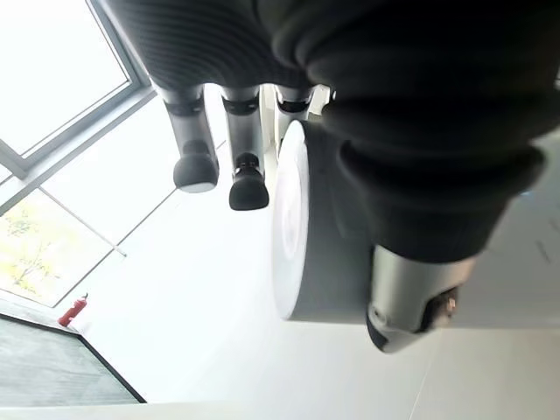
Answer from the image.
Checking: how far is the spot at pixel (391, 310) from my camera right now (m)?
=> 0.076
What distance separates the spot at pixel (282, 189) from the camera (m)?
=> 0.108
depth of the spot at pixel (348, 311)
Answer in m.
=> 0.090
